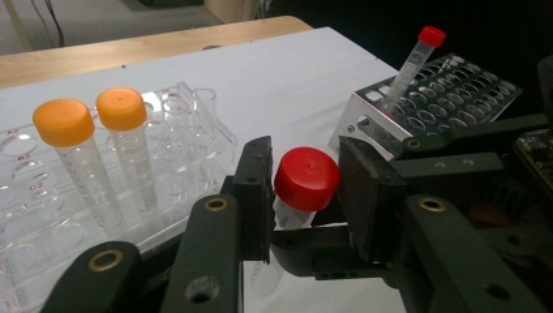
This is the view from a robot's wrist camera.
Q1. Do you know how wide the red cap at (308, 172) is?
(A) 1.5 inches
(B) 0.8 inches
A1. B

